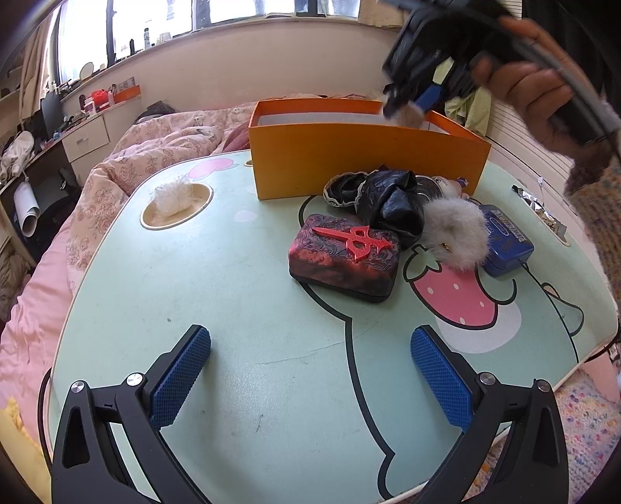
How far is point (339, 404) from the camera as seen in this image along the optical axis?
91mm

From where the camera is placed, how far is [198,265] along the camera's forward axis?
149 millimetres

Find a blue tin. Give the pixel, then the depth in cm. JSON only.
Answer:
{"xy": [505, 240], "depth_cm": 13.8}

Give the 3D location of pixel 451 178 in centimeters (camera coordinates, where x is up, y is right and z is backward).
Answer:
(8.0, 14.0, -19.6)

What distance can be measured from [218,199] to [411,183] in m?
0.165

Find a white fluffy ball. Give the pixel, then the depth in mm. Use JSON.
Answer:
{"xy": [173, 198], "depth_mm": 202}

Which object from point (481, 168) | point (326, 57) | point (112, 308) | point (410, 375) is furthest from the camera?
point (326, 57)

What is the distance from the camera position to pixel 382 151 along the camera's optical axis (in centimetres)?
17.6

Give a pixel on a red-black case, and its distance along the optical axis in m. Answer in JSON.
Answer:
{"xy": [344, 256], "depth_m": 0.118}

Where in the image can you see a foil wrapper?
(540, 209)

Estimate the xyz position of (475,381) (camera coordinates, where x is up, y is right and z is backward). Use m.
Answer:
(-0.041, 0.056, -0.058)

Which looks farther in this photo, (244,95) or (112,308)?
(244,95)

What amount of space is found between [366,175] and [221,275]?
12.7 cm

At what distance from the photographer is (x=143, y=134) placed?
0.622m

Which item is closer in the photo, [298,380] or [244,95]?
[298,380]

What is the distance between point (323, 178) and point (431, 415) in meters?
0.183

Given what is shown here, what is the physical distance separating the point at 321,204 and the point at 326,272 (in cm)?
8.7

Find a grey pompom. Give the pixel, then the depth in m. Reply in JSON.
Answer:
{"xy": [454, 233], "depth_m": 0.135}

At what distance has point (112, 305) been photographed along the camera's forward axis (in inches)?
4.83

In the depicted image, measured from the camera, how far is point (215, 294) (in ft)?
0.436

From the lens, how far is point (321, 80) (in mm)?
1096

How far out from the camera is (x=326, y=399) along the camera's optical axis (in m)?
0.093

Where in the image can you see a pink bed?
[47,302]
